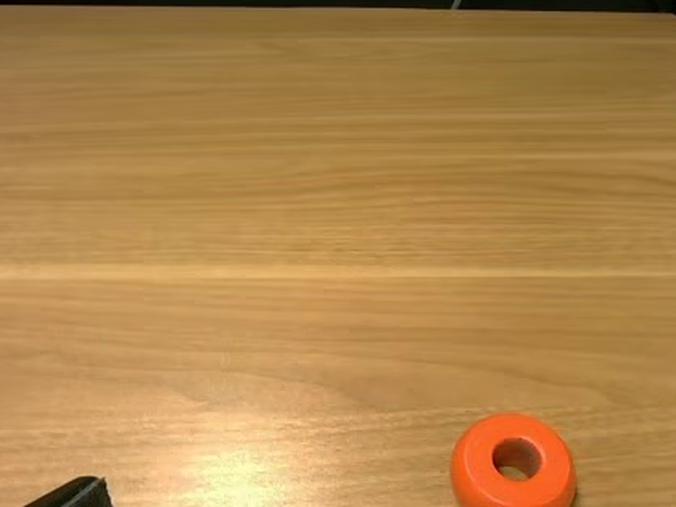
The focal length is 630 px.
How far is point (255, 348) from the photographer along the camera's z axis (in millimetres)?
277

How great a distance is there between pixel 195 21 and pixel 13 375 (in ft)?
1.26

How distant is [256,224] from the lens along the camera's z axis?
0.34 meters

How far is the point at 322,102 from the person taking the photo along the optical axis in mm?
447

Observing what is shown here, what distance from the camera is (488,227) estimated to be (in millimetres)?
333

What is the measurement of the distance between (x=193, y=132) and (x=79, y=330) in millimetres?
173

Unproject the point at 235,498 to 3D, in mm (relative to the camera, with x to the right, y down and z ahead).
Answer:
(-36, 87, 223)

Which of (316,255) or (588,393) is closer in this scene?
(588,393)

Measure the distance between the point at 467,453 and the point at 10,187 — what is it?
1.010 ft

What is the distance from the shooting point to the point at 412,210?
1.140 ft

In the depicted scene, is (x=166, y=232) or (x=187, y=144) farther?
(x=187, y=144)

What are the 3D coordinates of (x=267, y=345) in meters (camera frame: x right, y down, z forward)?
(-0.030, 0.040, 0.278)

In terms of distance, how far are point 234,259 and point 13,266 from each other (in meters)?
0.11

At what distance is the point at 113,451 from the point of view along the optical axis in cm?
24.2

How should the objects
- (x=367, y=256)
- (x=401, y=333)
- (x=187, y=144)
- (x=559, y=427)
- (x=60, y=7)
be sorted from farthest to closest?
(x=60, y=7) → (x=187, y=144) → (x=367, y=256) → (x=401, y=333) → (x=559, y=427)

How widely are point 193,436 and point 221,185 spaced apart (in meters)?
0.17

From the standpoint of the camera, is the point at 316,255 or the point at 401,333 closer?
the point at 401,333

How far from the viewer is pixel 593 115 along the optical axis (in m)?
0.42

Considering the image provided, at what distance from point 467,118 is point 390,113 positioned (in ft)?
0.17

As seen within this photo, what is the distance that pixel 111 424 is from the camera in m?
0.25

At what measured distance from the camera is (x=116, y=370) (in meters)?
0.27

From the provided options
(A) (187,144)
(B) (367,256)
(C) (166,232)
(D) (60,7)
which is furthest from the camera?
(D) (60,7)

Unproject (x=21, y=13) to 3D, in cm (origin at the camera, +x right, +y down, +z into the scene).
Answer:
(-27.3, -20.7, 59.2)
